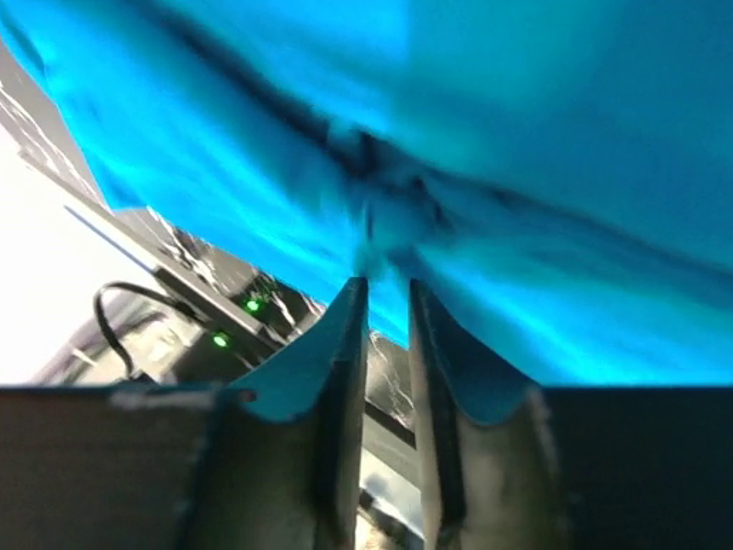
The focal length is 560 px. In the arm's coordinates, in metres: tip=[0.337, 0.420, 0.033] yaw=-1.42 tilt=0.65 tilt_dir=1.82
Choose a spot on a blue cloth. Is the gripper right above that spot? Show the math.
Blue cloth: pixel (544, 91)
Spot straight below the gripper: (393, 279)
Error right in the image ~ 0.024 m
Error up in the image ~ 0.072 m
Image right, in the arm's axes = (cos(yaw), sin(yaw)) = (cos(-1.42), sin(-1.42)) = (0.150, -0.989)
Image up, in the arm's axes = (-sin(yaw), cos(yaw)) = (0.989, 0.150)
Move = error right * image right + error up * image up = 0.024 * (0.150, -0.989) + 0.072 * (0.989, 0.150) = (0.075, -0.013) m
Goal = tip + move = (0.337, 0.420) + (0.075, -0.013) = (0.412, 0.407) m
Distance to move = sqrt(0.075**2 + (-0.013)**2) = 0.076 m
Lined up (within 0.02 m)? 0.076 >= 0.02, so no
